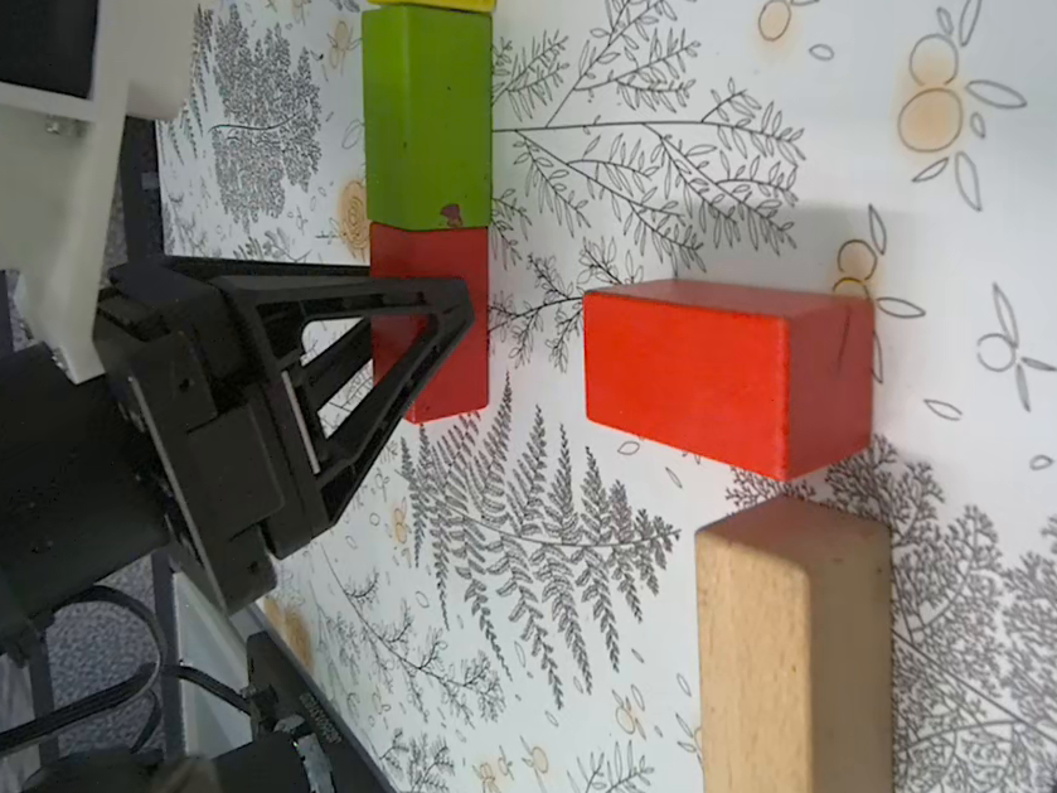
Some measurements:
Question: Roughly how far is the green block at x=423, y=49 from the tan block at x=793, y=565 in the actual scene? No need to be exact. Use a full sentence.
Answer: In the real scene, the green block at x=423, y=49 and the tan block at x=793, y=565 are separated by 173 millimetres, point to point.

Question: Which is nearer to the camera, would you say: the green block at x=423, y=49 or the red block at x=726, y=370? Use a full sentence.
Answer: Between the red block at x=726, y=370 and the green block at x=423, y=49, the nearer to the camera turns out to be the red block.

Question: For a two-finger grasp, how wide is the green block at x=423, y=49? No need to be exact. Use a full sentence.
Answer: A gripper closing on the green block at x=423, y=49 needs an opening of about 38 millimetres.

